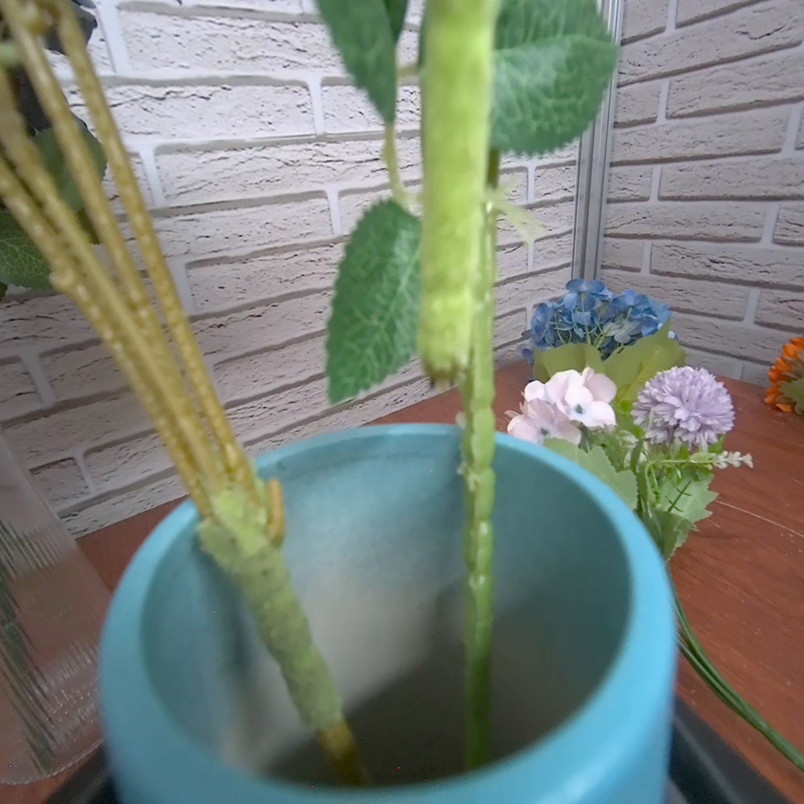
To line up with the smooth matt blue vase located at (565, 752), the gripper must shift right.
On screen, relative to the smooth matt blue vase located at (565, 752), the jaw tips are higher.
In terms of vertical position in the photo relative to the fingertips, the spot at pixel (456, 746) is further down.
